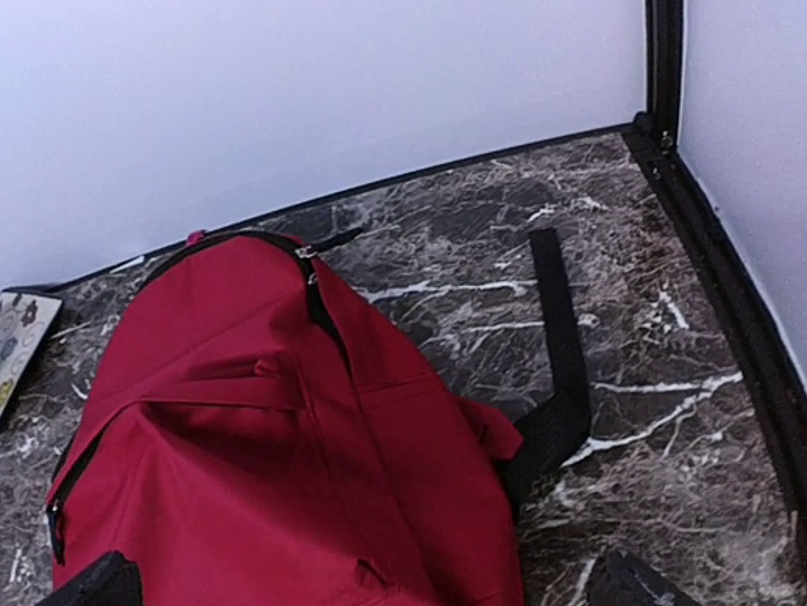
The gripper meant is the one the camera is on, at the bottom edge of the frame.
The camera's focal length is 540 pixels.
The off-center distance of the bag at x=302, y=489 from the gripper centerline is 0.032 m left.
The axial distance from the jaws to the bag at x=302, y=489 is 0.138 m.
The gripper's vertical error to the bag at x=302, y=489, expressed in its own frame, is 0.106 m down.
